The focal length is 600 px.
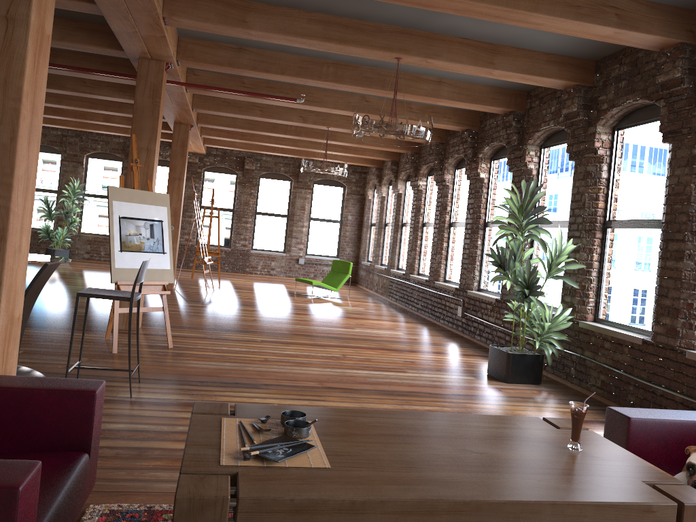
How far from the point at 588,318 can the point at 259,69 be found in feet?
15.0

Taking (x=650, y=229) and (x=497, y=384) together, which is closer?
(x=650, y=229)

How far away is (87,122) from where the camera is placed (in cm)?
1357

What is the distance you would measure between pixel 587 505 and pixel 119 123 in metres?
12.2

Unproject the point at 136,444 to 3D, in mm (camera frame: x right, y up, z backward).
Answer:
(-1204, -1208, -3436)

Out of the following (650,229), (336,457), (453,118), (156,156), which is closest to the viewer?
(336,457)

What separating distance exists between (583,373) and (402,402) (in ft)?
7.24

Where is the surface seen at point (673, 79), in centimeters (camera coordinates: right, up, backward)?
(265, 125, -491)

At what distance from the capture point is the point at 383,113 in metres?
5.62

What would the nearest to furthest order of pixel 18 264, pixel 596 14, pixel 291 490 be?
pixel 291 490 < pixel 18 264 < pixel 596 14

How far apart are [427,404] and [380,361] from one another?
1.56 meters

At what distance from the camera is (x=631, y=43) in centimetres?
497

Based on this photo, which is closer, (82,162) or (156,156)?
(156,156)

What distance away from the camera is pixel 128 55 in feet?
22.2

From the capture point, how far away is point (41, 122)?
279cm

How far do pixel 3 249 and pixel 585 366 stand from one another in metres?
5.30

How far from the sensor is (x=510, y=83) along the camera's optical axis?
24.3 ft

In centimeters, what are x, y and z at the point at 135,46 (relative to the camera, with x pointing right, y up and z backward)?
(-225, 197, -637)

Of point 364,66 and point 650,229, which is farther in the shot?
point 364,66

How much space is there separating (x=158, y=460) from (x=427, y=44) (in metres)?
4.46

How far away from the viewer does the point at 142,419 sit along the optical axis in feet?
12.7

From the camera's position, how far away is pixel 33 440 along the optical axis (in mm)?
2333

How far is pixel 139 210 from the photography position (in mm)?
6080
